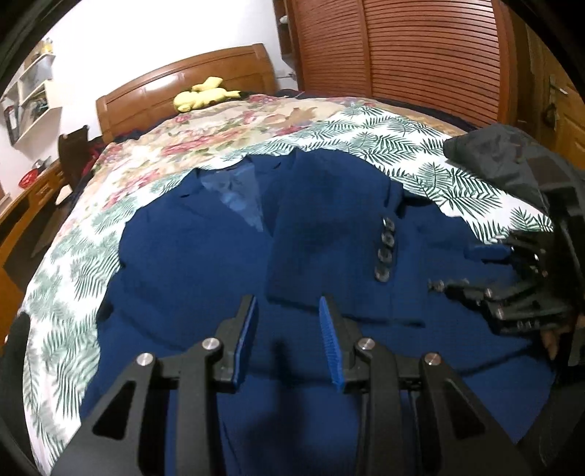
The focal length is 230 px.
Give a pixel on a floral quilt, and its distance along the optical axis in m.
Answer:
(205,135), 0.879 m

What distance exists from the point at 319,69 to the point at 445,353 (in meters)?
1.645

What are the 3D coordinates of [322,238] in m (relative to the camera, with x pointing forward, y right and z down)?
(0.179, 0.026, -0.003)

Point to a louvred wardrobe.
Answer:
(420, 55)

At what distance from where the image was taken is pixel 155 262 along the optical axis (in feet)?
0.779

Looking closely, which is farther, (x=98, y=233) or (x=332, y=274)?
(x=98, y=233)

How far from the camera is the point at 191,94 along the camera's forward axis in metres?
1.231

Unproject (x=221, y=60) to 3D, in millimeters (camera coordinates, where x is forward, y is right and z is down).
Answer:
(1299, -554, -1464)

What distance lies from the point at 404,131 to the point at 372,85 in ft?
2.170

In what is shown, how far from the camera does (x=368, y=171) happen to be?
0.323 metres

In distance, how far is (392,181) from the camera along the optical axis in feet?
0.947

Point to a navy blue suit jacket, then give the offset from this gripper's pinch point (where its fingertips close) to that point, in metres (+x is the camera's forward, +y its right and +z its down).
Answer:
(205, 256), offset (0.124, -0.102, -0.019)

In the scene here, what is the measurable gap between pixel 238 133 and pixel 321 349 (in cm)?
82.3

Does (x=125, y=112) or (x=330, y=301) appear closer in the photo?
(x=330, y=301)

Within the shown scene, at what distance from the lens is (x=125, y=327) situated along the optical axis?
0.612 ft

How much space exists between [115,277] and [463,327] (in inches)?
14.52

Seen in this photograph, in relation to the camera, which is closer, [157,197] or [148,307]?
[148,307]

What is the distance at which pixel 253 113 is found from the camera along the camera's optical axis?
103.3 centimetres

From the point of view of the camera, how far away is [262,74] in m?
1.496

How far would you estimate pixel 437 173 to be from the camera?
35.1 cm
